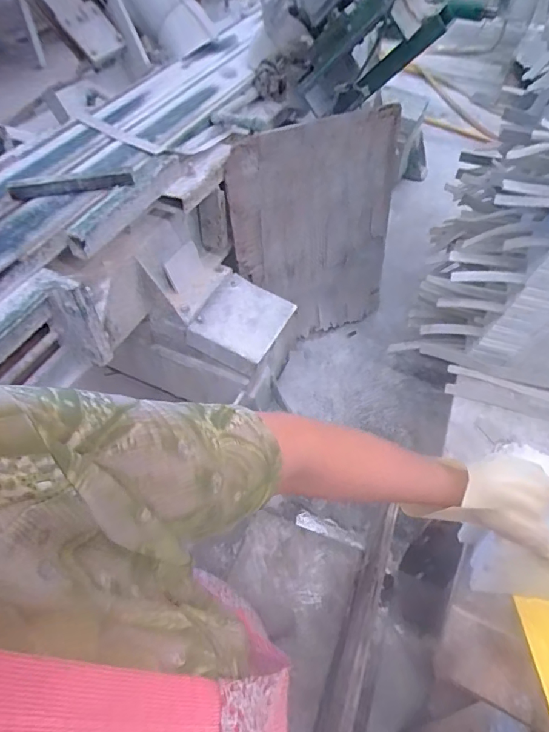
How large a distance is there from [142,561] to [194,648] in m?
0.048

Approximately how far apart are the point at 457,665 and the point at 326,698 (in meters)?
0.783

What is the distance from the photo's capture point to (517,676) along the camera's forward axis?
468 millimetres

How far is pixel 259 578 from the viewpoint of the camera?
1256mm

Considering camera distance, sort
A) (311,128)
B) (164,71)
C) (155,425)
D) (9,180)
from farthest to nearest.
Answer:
(164,71), (311,128), (9,180), (155,425)

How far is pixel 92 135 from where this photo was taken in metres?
1.228

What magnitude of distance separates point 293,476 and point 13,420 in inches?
8.89

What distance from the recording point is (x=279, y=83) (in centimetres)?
152.0

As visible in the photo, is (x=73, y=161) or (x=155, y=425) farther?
(x=73, y=161)

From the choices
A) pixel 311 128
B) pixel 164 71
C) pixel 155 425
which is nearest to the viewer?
pixel 155 425

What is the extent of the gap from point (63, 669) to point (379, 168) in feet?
5.113

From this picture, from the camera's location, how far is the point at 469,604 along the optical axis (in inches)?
20.22

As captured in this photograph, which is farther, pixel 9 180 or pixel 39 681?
pixel 9 180

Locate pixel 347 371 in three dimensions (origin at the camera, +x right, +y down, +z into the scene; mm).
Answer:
(269, 19, 1753)

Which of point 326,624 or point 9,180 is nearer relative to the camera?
point 9,180

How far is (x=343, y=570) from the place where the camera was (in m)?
1.282

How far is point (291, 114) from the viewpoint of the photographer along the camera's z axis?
1572mm

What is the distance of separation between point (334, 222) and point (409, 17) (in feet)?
1.894

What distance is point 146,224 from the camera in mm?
1253

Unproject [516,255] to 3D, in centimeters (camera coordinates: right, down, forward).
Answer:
(63.4, -29.0, 124.8)

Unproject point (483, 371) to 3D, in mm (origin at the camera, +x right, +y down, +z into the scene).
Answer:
(611, 15, 1393)

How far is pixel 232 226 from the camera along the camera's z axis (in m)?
1.458

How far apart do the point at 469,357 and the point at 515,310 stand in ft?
0.681
